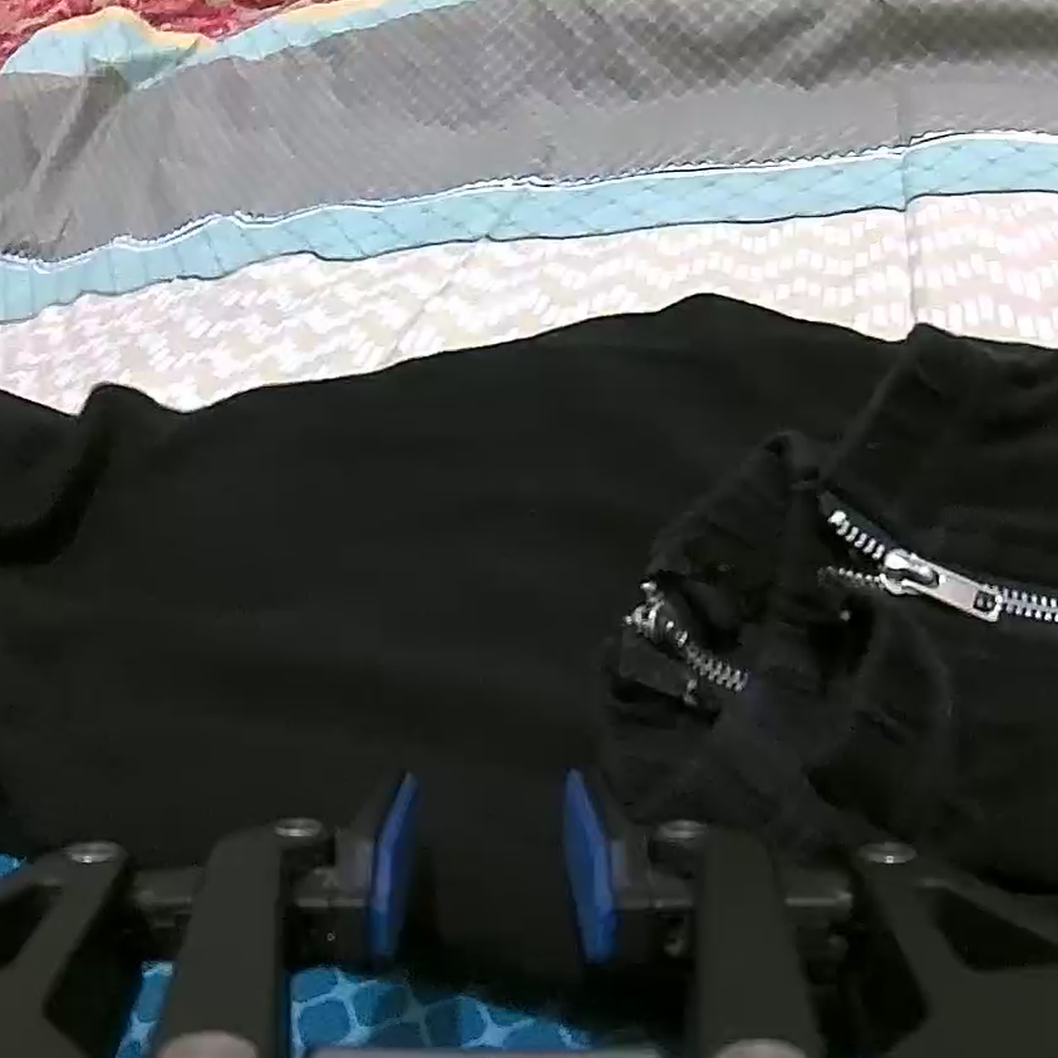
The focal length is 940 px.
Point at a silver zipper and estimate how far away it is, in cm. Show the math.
Position in the image: (653, 619)
Opposite edges: (640, 603), (733, 692)
Apparent size = sqrt((733 - 640)**2 + (692 - 603)**2) = 129 px
True size ~ 2.8 cm
Depth = focal length * true size / apparent size = 940 * 2.8 / 129 = 20.4 cm
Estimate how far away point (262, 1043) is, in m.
0.06
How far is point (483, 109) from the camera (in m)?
0.63
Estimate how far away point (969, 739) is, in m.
0.16
